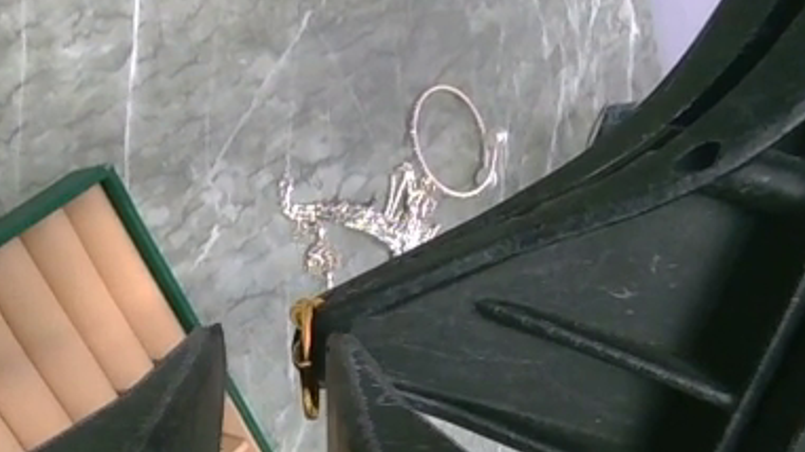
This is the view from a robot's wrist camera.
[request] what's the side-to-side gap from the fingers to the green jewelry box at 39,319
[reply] The TCP must translate sideways to align with the green jewelry box at 39,319, by 0.074 m left.
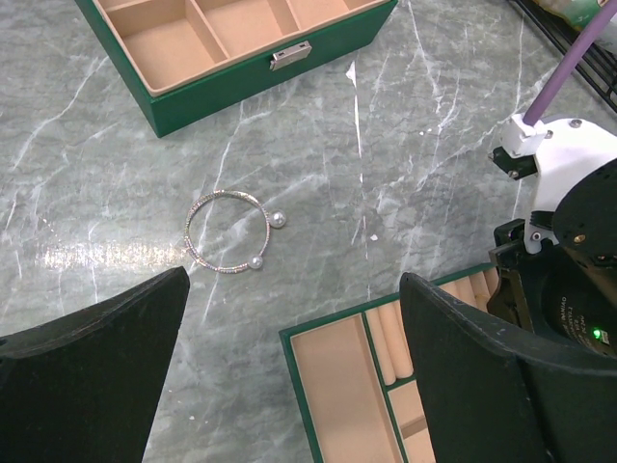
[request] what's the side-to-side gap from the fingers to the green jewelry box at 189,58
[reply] The TCP must translate sideways to align with the green jewelry box at 189,58, by 0.099 m left.
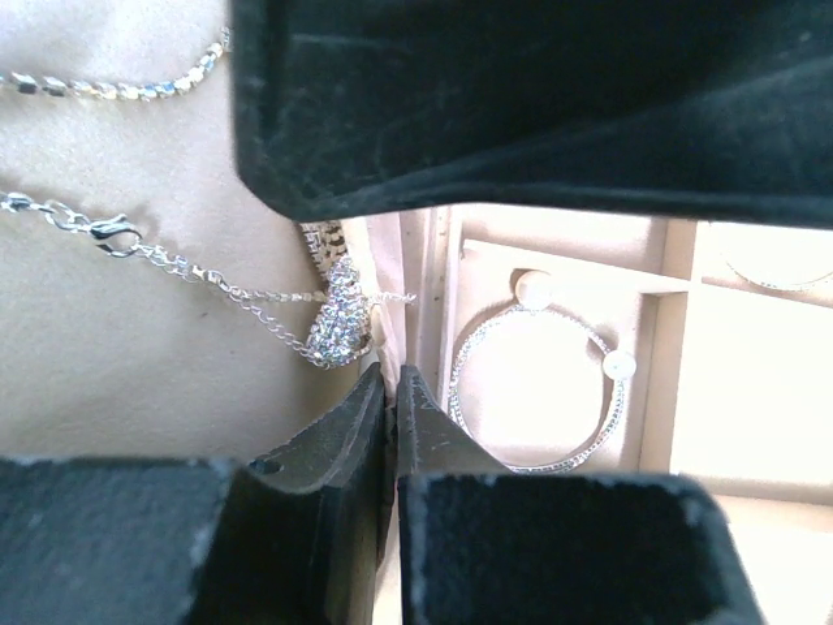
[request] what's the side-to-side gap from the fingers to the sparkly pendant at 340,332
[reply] The TCP must translate sideways to align with the sparkly pendant at 340,332, by 0.012 m left.
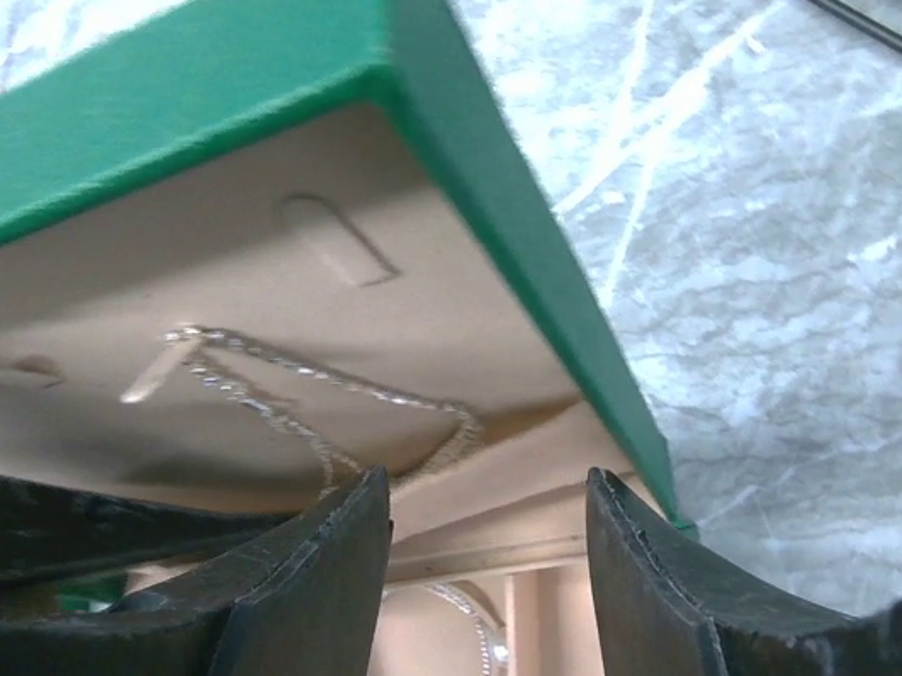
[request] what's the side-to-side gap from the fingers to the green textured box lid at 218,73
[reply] The TCP must translate sideways to align with the green textured box lid at 218,73, by 0.028 m left.
